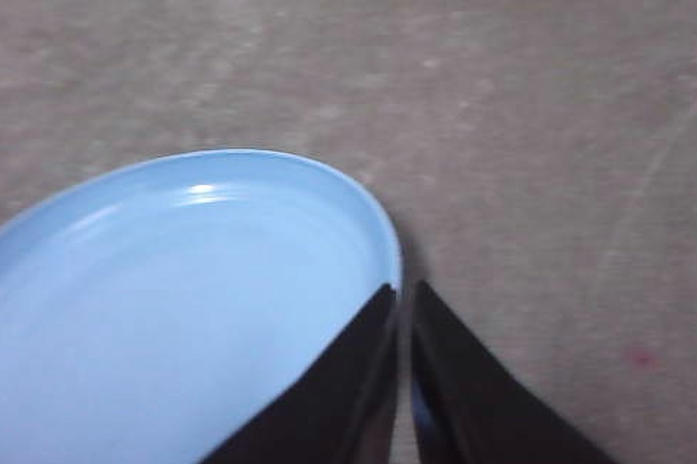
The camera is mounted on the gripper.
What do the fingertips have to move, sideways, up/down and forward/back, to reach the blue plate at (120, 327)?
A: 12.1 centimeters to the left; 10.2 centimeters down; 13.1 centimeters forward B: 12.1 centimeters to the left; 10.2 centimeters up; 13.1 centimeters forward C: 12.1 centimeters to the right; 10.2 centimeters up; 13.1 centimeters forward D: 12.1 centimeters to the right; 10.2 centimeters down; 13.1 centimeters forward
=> A
